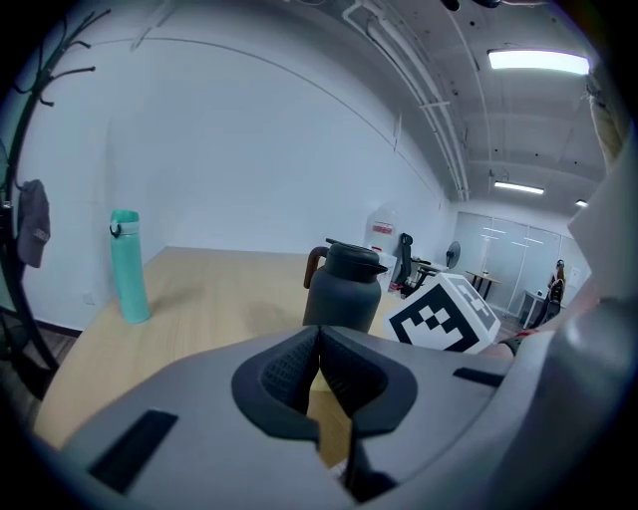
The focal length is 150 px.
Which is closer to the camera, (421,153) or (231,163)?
(231,163)

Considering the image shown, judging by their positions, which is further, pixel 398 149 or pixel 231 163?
pixel 398 149

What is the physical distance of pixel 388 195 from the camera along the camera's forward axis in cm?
175.3

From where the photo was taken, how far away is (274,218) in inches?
41.55

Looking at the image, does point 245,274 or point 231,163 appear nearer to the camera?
point 245,274

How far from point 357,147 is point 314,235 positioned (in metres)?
1.005

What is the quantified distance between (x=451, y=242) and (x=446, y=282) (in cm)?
527.3

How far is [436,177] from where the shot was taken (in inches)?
101.94

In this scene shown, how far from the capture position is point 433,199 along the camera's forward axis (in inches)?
104.84

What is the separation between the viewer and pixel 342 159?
125.9cm

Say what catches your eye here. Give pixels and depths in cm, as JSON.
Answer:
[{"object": "kettle", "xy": [343, 290], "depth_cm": 24.8}]

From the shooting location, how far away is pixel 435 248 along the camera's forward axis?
10.931 ft

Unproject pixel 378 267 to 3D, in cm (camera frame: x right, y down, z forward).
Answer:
(10.1, 2.6, 25.1)

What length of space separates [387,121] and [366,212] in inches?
51.56

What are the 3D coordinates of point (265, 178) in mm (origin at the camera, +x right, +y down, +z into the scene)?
(-378, -512, 948)

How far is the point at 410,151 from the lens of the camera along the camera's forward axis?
1.866 m

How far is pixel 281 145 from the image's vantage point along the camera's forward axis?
942 millimetres

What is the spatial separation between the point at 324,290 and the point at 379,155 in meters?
1.861
